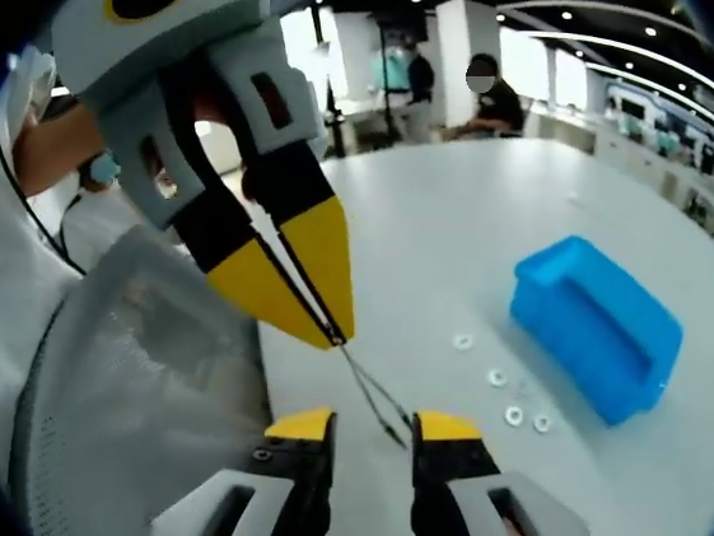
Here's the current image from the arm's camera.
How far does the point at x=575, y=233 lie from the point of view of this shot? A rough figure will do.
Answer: 0.31 metres
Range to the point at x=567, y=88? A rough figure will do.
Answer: 2.64 metres
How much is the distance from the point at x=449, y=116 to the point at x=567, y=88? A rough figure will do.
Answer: 2.35 metres
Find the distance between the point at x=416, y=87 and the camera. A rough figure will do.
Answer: 1.72 metres
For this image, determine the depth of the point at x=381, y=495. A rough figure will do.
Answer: 0.13 metres
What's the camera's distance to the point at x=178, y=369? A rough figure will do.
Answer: 0.18 metres
